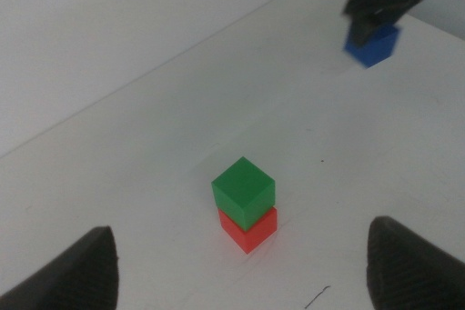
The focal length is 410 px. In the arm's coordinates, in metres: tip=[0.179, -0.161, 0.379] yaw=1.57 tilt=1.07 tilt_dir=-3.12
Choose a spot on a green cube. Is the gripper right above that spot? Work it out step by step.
Green cube: pixel (244, 186)
Spot straight below the gripper: below the image
Gap right in the image ≈ -0.009 m
Gap up in the image ≈ 0.204 m
Image right, in the arm's axes = (cos(yaw), sin(yaw)) = (cos(1.57), sin(1.57)) = (0.001, 1.000)
Image up, in the arm's axes = (-sin(yaw), cos(yaw)) = (-1.000, 0.001)
Move = gap right × image right + gap up × image up = -0.009 × (0.001, 1.000) + 0.204 × (-1.000, 0.001) = (-0.204, -0.009) m
Target = tip + move = (0.179, -0.161) + (-0.204, -0.009) = (-0.025, -0.170) m
Length of the move = √((-0.204)² + (-0.009)²) = 0.204 m
Lined up (within 0.02 m)? 0.204 ≥ 0.02, so no
